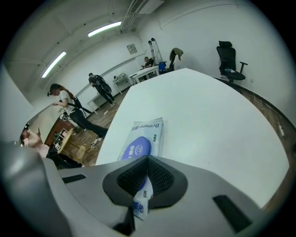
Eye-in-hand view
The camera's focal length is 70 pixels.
real distance the spot at pixel (125, 113) to the spot at pixel (187, 120): 0.285 meters.
the spot at pixel (165, 69) z-depth: 1.984 meters.
range the spot at pixel (139, 68) to the spot at pixel (182, 111): 4.449 meters.
camera proximity the spot at pixel (182, 111) vs the spot at pixel (182, 85): The spot at pixel (182, 111).
camera depth of the spot at pixel (125, 113): 0.352 meters.
nearer item, the spot at pixel (193, 162) vs the spot at pixel (187, 120): The spot at pixel (193, 162).
